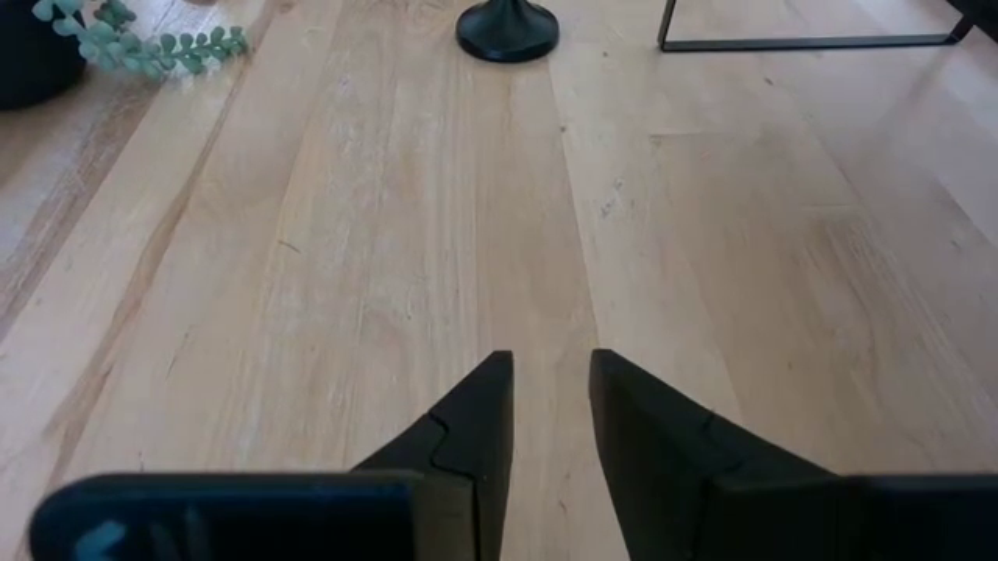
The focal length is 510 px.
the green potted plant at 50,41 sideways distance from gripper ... Left by 259mm
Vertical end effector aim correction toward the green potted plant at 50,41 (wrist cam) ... Up
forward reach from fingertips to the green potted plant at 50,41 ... 209mm
